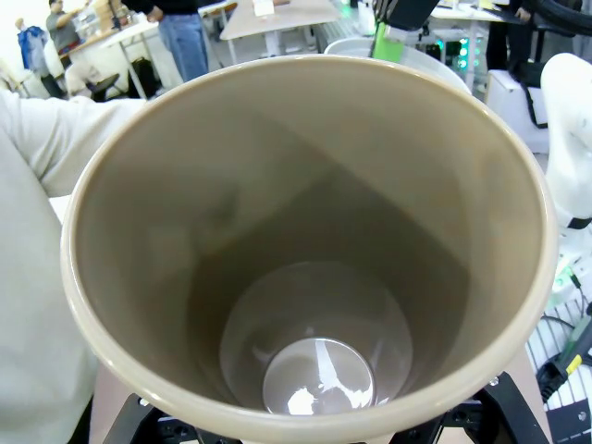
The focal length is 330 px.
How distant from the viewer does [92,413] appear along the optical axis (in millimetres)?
364

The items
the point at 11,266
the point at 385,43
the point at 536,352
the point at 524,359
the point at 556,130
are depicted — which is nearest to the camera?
the point at 385,43

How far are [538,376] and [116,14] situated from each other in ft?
13.983

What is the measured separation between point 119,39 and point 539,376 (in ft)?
10.996

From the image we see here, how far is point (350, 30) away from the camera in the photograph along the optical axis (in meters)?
1.572

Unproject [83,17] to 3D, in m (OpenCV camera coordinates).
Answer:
(-2.659, -2.716, 2.789)

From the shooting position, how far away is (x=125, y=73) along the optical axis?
305.0cm

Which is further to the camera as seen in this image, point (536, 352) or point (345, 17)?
point (345, 17)

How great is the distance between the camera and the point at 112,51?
9.319 ft

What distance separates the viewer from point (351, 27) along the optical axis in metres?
1.610

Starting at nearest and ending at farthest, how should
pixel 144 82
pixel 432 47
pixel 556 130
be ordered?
pixel 556 130 < pixel 432 47 < pixel 144 82

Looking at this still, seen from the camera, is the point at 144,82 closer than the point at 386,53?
No

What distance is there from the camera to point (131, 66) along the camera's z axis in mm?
2763

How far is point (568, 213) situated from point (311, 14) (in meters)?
1.551

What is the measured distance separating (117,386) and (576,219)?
2.420 ft

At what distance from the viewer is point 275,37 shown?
5.113 feet

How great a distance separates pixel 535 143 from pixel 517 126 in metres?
0.216

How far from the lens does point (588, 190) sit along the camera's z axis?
375mm

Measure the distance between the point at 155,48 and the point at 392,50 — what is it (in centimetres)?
375.7

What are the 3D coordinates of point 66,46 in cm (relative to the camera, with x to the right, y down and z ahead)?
(-280.9, -230.2, 279.0)

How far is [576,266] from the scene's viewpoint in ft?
1.598

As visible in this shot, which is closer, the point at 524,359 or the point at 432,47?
the point at 524,359

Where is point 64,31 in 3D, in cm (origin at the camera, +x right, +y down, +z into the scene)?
(-286.3, -250.6, 271.9)
